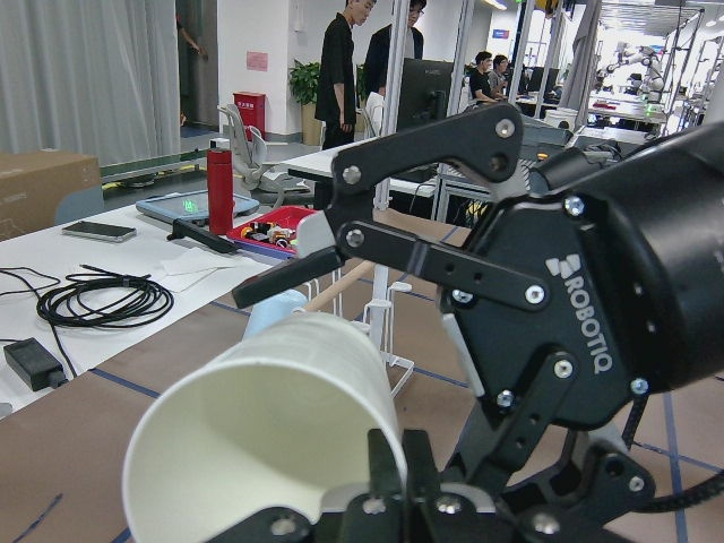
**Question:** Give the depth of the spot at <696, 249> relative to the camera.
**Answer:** roughly 14.4 centimetres

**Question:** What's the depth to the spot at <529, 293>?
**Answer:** roughly 16.1 centimetres

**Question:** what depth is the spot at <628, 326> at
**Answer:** roughly 16.3 centimetres

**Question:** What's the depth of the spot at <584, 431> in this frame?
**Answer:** roughly 17.6 centimetres

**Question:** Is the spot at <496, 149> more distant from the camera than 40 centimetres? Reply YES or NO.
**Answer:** NO

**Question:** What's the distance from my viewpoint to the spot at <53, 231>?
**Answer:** roughly 130.6 centimetres

